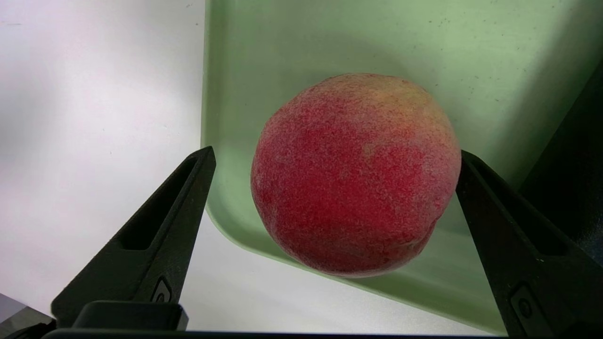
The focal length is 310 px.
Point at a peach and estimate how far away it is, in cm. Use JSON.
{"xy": [355, 174], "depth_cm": 7.9}
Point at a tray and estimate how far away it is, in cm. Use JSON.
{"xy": [376, 37], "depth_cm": 12.7}
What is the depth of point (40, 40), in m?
0.187
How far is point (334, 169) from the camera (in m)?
0.080
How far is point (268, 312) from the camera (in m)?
0.201
